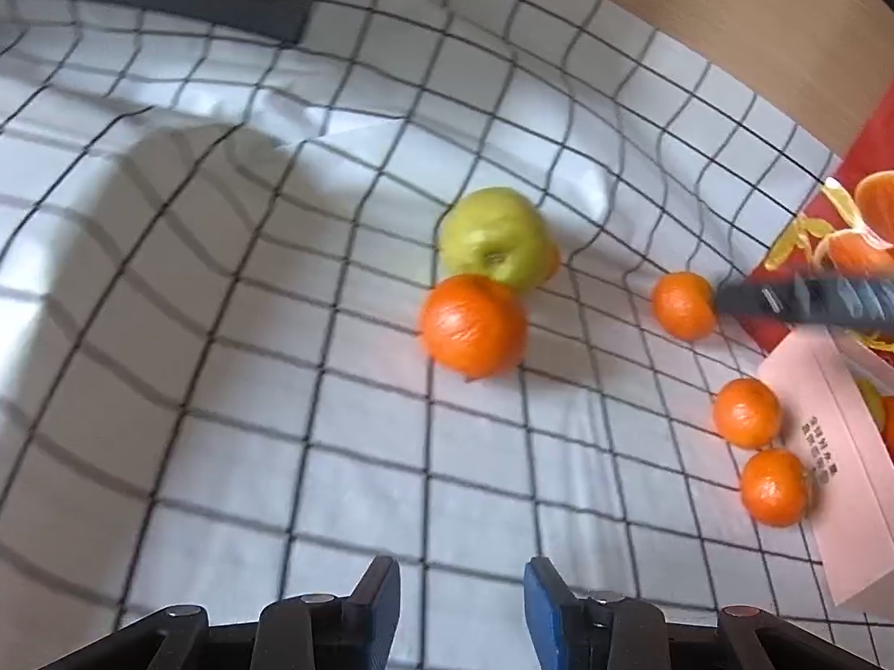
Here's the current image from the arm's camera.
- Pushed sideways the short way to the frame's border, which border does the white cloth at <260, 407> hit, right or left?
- Left
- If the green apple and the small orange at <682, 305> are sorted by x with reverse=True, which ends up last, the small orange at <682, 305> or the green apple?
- The green apple
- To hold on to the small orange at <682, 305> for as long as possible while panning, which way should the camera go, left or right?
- Right
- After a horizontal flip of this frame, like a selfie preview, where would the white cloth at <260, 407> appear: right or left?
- Right
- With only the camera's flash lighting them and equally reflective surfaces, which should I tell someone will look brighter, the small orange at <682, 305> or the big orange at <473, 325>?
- The big orange
